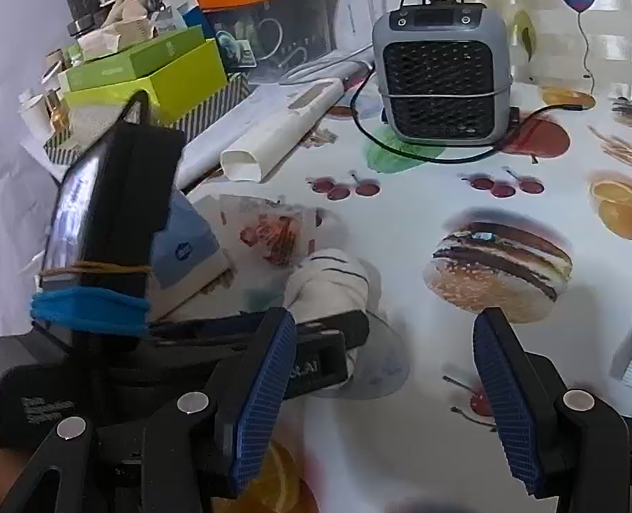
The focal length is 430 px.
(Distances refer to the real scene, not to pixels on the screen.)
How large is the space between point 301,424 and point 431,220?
0.587 ft

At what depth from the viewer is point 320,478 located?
7.79 inches

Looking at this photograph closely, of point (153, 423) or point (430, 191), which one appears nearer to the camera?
point (153, 423)

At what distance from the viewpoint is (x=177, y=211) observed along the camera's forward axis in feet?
0.946

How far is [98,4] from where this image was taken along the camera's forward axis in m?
0.798

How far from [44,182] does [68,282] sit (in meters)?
1.072

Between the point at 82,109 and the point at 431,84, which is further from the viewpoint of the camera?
the point at 82,109

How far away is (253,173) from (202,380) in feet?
0.990

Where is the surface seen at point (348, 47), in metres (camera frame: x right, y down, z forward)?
(0.049, -0.370, 0.699)

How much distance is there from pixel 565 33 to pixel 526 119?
0.140 metres

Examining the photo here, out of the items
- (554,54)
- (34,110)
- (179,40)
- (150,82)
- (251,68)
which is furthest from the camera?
(34,110)

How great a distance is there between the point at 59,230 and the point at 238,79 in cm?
51.3

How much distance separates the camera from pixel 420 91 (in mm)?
345

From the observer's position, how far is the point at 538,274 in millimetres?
252

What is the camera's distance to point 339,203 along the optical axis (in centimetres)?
35.8

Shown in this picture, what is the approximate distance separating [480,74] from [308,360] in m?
0.277

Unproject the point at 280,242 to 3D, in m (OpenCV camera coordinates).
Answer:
(-0.025, -0.010, 0.304)

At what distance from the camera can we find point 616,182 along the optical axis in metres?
0.291

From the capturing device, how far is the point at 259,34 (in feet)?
2.002

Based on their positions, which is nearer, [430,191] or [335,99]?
[430,191]

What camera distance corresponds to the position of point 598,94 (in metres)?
0.406

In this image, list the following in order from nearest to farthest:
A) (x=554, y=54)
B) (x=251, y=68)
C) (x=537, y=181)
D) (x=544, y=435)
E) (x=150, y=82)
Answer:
(x=544, y=435)
(x=537, y=181)
(x=554, y=54)
(x=150, y=82)
(x=251, y=68)

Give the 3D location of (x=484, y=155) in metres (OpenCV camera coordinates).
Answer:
(0.151, -0.090, 0.359)
